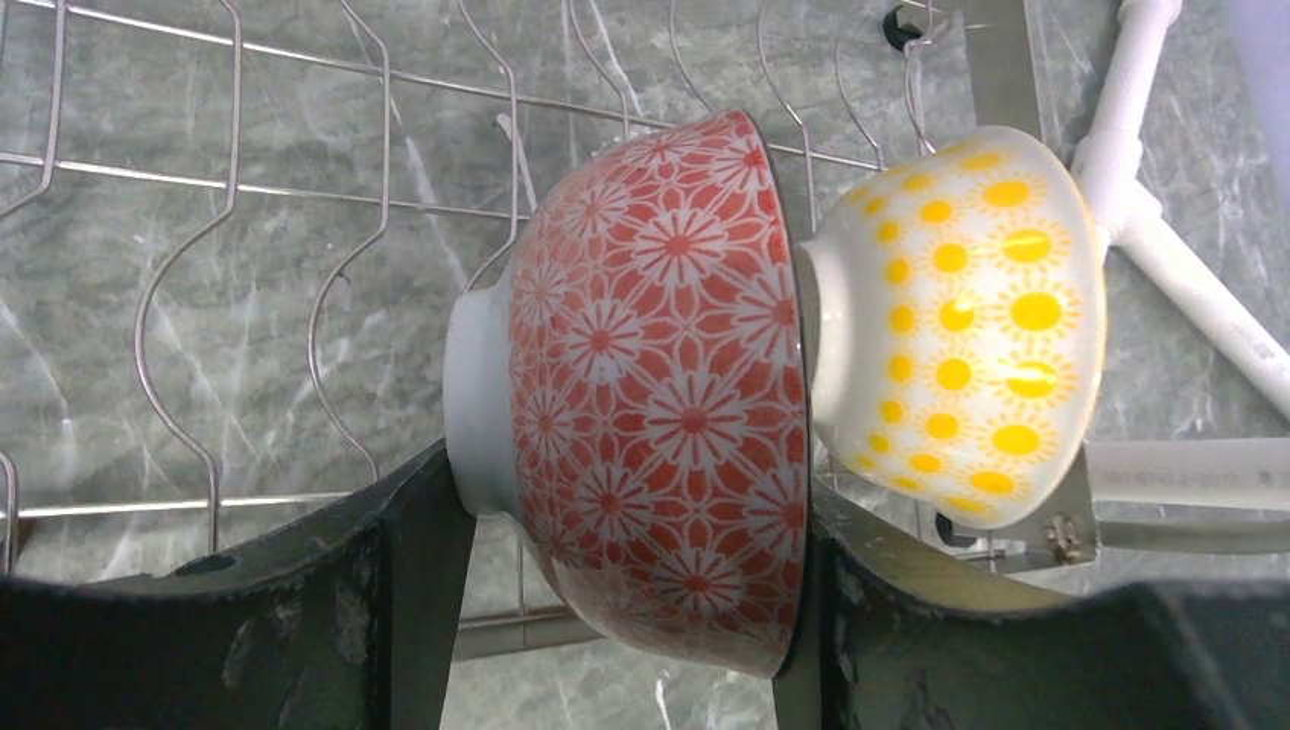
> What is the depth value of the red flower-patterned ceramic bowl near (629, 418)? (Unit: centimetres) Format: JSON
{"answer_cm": 9.2}
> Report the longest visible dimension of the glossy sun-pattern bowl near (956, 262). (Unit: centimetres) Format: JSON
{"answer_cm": 10.9}
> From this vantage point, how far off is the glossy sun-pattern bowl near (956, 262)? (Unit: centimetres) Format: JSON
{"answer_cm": 16.1}
